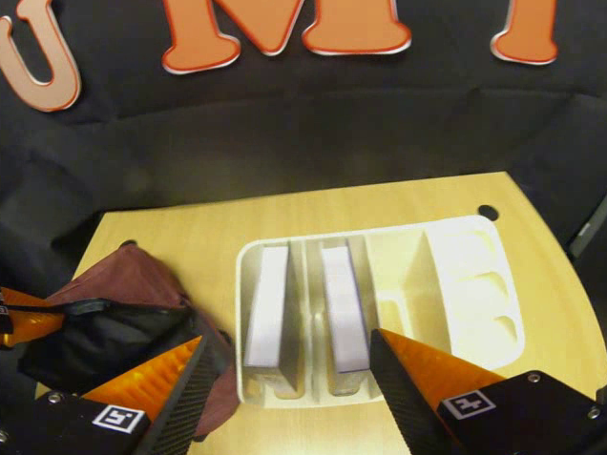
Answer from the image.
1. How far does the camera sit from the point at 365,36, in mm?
351 mm
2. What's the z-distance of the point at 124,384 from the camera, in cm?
9.0 cm
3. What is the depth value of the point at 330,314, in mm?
274 mm
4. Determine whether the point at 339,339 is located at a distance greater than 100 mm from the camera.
yes
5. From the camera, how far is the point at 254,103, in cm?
45.5 cm
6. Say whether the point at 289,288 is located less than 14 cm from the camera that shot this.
no
